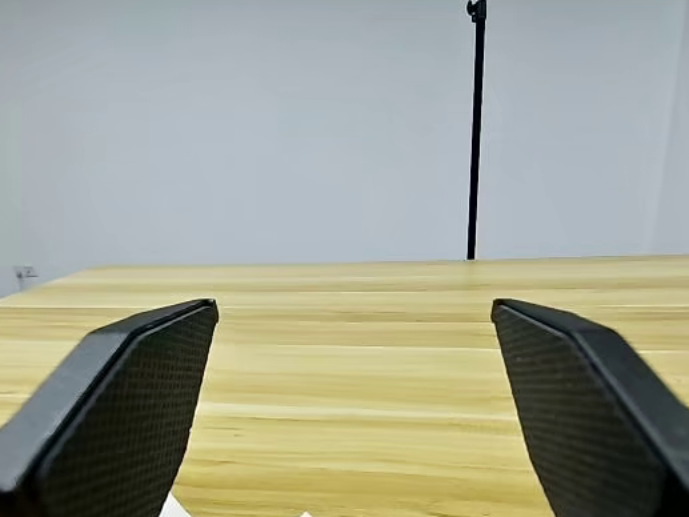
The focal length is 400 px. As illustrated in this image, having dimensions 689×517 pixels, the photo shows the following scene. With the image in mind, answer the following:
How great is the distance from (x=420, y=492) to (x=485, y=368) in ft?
0.591

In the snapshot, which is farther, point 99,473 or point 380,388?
point 380,388

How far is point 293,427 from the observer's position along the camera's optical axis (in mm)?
343

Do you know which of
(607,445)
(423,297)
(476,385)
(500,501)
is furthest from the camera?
(423,297)

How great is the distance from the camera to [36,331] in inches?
24.10

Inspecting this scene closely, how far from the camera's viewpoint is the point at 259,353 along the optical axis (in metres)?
0.483

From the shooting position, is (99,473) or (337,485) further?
(337,485)

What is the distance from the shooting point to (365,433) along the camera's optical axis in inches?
12.85

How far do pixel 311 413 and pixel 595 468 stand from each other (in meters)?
0.327

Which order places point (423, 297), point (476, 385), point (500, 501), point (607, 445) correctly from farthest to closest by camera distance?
point (423, 297) > point (476, 385) > point (500, 501) > point (607, 445)

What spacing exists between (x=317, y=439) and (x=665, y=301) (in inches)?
20.34

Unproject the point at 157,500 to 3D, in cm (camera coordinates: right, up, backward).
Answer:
(-3.5, -4.6, -7.5)

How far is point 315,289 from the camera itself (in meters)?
0.708

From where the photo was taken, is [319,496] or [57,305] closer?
[319,496]

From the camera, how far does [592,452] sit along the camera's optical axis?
6.1 cm

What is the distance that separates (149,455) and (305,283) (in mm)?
676

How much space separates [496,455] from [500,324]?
241mm

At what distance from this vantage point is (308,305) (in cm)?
62.8

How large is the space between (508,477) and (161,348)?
0.276 metres

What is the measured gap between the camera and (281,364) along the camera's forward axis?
0.452 metres

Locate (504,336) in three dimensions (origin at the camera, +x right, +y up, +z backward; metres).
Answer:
(0.039, -0.019, -0.097)

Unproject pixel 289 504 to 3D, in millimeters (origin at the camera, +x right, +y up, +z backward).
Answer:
(-37, -165, -263)

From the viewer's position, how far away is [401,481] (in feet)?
0.896
